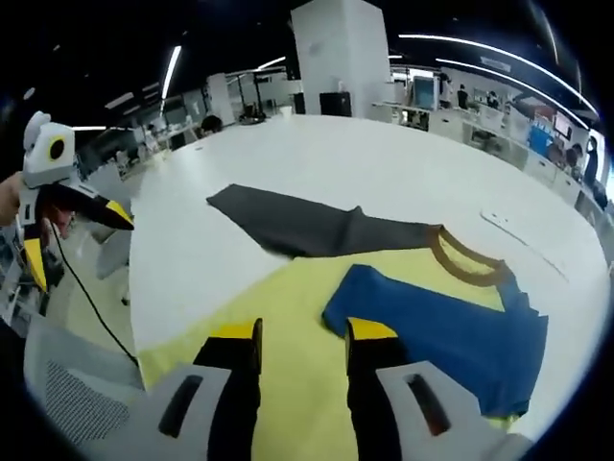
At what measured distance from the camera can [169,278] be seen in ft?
0.862

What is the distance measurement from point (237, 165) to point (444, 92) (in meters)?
4.467

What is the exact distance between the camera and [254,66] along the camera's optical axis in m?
4.300

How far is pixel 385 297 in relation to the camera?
198 millimetres

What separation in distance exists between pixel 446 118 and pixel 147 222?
2433 millimetres

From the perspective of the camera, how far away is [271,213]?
0.351m

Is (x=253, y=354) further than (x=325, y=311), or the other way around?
(x=325, y=311)

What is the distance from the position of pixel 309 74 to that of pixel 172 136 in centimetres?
386.2

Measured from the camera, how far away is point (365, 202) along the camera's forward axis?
1.153 ft

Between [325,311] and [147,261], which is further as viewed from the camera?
[147,261]

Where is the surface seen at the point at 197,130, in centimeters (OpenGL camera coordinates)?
(-275.7, 263.7, -430.6)

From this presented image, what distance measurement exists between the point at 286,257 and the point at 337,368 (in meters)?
0.158

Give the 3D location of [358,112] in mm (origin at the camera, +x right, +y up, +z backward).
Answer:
(735, 1573, -2301)

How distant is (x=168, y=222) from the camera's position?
1.296ft

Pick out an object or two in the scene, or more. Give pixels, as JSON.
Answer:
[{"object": "collar", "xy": [487, 279]}]

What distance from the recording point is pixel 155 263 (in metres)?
0.292

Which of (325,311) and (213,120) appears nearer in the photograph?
(325,311)

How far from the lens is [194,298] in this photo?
0.761ft
